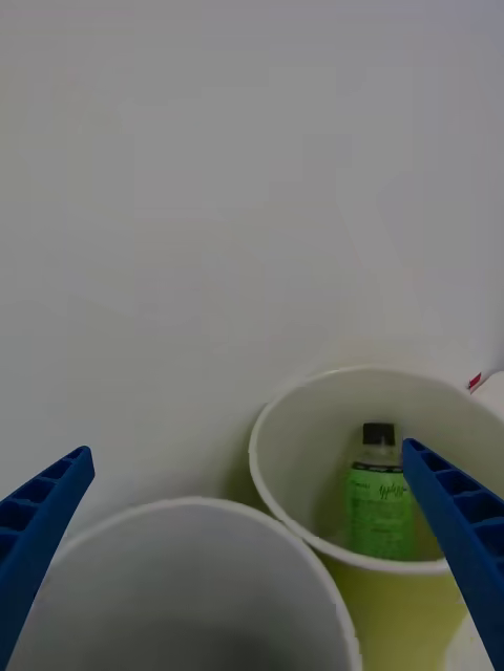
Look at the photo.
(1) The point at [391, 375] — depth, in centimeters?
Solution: 40.4 cm
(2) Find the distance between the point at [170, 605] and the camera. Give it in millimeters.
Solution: 305 mm
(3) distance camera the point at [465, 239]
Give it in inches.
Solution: 19.9 in
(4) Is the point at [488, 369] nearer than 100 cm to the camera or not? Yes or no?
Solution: yes
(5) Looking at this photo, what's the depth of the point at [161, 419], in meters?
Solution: 0.310 m
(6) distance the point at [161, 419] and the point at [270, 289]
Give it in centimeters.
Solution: 13.6 cm
